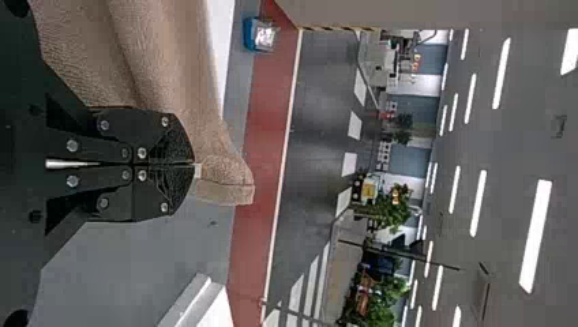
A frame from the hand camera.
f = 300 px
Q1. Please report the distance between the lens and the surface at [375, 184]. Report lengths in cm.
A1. Roughly 861.2 cm from the viewpoint.

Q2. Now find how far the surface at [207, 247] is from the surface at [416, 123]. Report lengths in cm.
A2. ~1404.3 cm

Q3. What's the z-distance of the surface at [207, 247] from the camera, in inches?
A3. Roughly 78.3 in from the viewpoint.

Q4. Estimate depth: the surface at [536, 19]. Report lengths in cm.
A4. It's 213.3 cm away.

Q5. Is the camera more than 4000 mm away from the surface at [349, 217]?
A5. yes

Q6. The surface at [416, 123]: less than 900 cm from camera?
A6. no

